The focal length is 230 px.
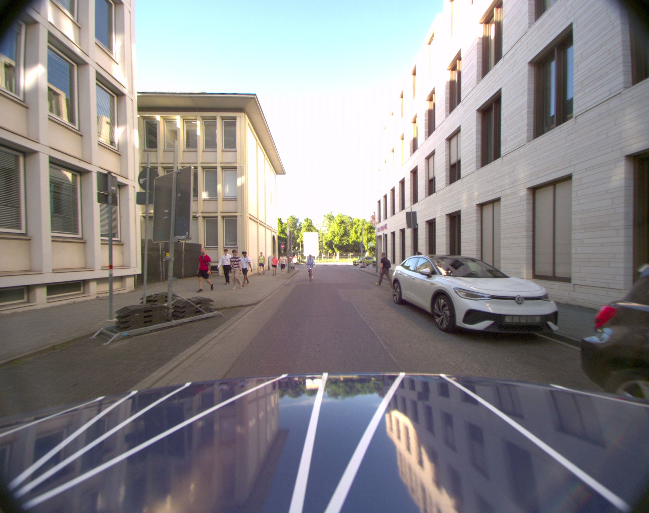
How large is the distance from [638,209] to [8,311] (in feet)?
47.4

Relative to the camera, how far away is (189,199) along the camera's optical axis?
5027 mm

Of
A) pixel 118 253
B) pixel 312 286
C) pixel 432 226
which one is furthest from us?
pixel 432 226

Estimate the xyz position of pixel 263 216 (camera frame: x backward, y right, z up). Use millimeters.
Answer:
(-20391, -5558, 3775)

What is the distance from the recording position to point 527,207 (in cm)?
748

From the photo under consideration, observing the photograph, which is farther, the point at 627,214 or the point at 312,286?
the point at 312,286

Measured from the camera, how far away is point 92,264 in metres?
6.93

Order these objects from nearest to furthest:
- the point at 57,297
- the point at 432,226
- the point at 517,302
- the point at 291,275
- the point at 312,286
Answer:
the point at 517,302
the point at 57,297
the point at 312,286
the point at 432,226
the point at 291,275

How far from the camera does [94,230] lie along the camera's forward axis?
6.96 m

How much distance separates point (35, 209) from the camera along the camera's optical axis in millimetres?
5572

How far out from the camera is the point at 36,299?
5.68m

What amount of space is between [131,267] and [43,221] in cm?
292

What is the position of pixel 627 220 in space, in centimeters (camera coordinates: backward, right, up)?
(-508, 673, 87)

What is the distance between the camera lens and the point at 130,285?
848 cm

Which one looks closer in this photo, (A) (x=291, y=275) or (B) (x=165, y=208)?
(B) (x=165, y=208)

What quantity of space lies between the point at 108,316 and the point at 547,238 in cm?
1274

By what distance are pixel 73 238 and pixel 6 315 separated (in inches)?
97.3

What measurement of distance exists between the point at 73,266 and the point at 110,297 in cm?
151

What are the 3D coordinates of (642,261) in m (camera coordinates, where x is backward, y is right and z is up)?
(-5.01, 6.97, -0.06)

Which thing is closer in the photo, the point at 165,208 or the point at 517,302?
the point at 517,302

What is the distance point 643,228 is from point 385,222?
18.9 metres

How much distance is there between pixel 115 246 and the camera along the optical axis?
800 centimetres

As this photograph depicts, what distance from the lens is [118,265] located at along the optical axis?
808 cm
